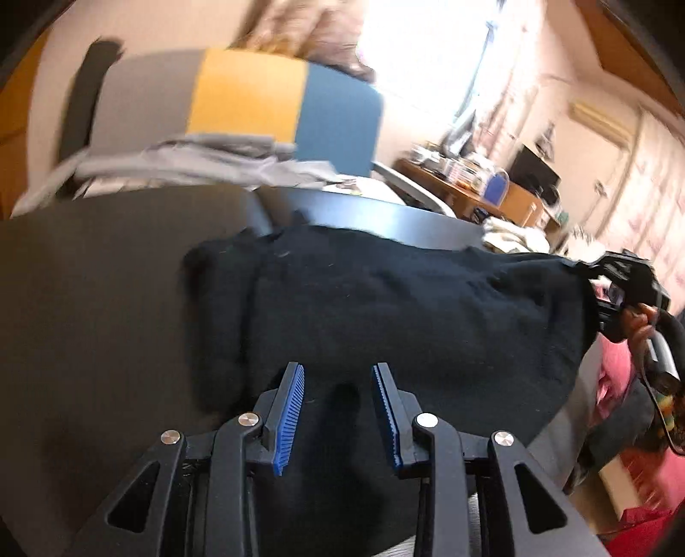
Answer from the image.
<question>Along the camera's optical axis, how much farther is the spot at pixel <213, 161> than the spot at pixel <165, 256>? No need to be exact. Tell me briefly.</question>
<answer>39 cm.</answer>
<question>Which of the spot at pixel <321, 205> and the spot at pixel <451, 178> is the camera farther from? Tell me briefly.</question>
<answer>Looks like the spot at pixel <451, 178>.</answer>
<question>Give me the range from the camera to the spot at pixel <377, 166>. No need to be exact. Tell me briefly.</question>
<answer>Roughly 103 cm from the viewpoint.</answer>
